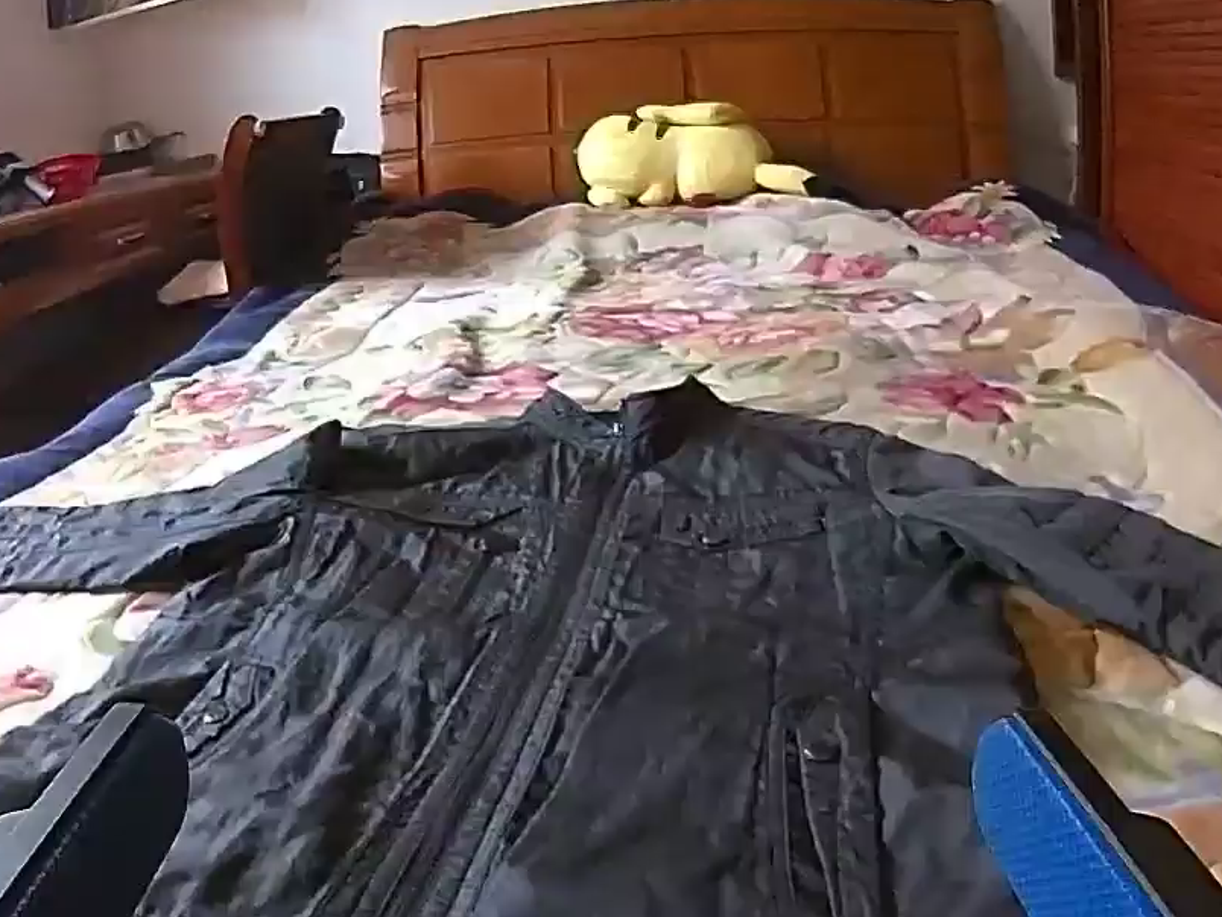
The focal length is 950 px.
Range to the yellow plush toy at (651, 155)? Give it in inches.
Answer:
69.0 inches
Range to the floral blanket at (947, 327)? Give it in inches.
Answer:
42.2 inches
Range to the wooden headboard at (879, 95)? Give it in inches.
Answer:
72.5 inches
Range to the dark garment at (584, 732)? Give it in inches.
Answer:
16.5 inches
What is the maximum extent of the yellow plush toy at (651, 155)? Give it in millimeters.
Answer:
376 millimeters
